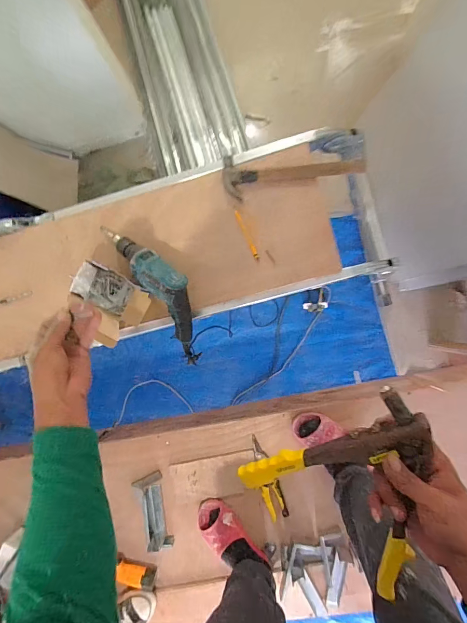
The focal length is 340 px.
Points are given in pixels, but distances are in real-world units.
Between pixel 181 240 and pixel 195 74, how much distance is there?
1379mm

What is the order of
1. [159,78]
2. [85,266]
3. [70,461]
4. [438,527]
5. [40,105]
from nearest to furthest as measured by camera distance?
[438,527], [70,461], [85,266], [40,105], [159,78]

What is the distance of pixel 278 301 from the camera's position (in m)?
1.74

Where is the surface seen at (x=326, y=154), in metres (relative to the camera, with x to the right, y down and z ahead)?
(0.235, -0.395, 0.857)

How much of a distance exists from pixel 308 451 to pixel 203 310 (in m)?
0.46

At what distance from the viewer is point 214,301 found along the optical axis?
31.85 inches

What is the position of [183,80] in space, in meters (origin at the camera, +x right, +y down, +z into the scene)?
(-0.256, -1.183, 1.737)

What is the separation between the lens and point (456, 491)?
35.1cm

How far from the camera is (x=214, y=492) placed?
1.05 metres

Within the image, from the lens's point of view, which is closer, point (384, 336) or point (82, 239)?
point (82, 239)

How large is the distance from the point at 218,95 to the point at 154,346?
1.33m

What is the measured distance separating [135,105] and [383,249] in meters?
1.54

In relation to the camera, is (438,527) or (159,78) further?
(159,78)

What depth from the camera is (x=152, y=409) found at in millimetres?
1759

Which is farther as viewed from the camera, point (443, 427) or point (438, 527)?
point (443, 427)

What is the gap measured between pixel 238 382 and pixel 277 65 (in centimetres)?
172.0

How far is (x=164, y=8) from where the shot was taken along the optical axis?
1783 mm

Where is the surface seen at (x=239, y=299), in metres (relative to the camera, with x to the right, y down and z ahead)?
(0.015, -0.027, 0.798)

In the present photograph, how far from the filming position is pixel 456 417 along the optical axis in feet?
3.65

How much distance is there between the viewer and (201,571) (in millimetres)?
1018

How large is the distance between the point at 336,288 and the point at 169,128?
119.7 centimetres

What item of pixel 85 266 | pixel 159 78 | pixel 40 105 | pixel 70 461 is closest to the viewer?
pixel 70 461

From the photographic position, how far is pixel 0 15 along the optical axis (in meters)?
1.29
